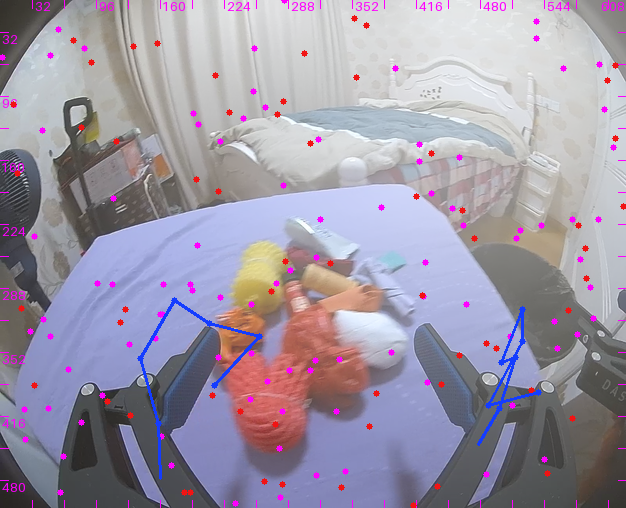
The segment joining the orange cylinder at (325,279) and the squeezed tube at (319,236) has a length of 8.0 centimetres.
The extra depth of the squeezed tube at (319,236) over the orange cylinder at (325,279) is 6.6 centimetres.
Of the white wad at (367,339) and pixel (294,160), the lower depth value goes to the white wad at (367,339).
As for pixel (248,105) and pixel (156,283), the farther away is pixel (248,105).
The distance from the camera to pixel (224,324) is 18.4 centimetres.
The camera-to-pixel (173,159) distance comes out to 150.1 centimetres.
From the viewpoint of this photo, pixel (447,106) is 142.5 centimetres away.
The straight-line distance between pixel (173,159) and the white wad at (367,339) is 195.6 centimetres.
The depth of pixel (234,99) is 154.9 centimetres.
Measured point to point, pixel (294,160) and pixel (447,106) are 173.2 centimetres apart.
